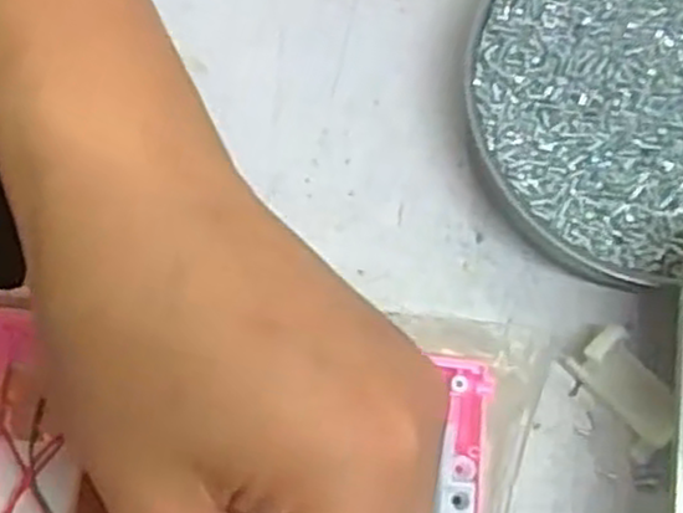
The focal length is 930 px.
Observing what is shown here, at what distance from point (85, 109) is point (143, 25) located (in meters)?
0.036

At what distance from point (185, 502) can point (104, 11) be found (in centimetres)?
11.1

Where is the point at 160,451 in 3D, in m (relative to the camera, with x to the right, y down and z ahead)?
(-0.034, 0.037, 0.173)

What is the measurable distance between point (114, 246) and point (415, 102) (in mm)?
182

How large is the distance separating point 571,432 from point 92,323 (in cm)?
19.1

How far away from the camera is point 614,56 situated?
0.326 m

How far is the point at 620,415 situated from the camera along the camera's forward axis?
31.2 cm

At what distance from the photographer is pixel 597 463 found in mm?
309

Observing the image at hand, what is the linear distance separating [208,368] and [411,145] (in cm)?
18.2

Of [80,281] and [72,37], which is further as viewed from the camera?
[72,37]

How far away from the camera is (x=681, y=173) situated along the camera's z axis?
0.317 metres

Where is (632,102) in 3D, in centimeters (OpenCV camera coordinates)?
(9.8, -5.2, 32.4)

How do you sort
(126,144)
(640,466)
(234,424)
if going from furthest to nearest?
(640,466) → (126,144) → (234,424)

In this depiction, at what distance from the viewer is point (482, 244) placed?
1.065 ft

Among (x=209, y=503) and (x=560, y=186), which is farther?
(x=560, y=186)

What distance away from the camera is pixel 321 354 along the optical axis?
0.578 ft

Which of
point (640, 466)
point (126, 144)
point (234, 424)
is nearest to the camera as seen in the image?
point (234, 424)

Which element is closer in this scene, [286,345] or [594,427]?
[286,345]

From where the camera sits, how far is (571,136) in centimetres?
32.2

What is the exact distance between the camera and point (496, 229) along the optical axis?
0.326 meters

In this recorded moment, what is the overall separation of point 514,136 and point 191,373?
0.604ft

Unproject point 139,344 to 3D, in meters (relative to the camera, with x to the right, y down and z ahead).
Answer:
(-0.037, 0.016, 0.170)

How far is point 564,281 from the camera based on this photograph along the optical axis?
32.4 cm
